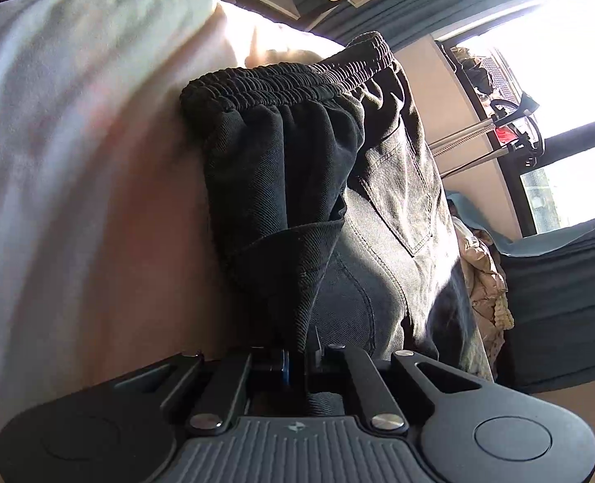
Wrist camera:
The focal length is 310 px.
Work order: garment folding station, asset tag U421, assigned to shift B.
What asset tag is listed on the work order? U421
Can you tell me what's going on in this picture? A black gripper is up against a dark garment with a gathered elastic waistband lying on a pale cloth, with a sunny window and blue curtains behind.
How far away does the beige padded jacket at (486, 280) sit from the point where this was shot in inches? 45.4 inches.
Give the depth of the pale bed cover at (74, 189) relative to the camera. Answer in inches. 4.6 inches.
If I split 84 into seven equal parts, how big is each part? Each part is 12.
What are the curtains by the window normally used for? Blocking light and giving privacy
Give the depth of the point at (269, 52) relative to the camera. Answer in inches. 11.8 inches.
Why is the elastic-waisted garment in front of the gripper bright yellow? It isn't yellow; it's dark grey or black.
